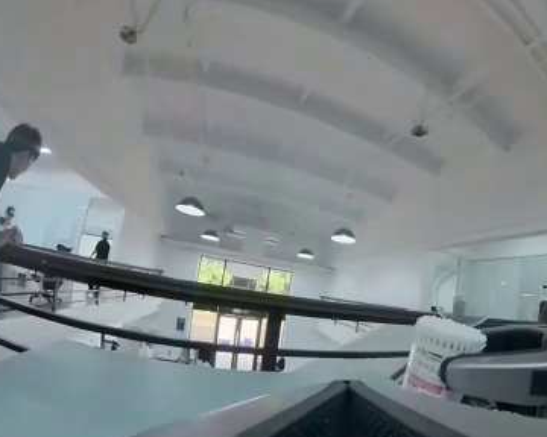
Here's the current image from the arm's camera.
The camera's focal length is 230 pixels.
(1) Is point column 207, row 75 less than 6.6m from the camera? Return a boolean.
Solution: true
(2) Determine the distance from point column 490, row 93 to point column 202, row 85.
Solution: 3.92m
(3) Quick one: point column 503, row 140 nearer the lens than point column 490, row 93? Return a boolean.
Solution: false
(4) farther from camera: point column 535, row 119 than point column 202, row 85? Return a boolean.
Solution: false
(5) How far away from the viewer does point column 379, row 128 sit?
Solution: 3.44m
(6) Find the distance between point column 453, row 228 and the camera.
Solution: 3.21m
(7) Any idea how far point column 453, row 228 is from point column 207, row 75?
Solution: 4.72m
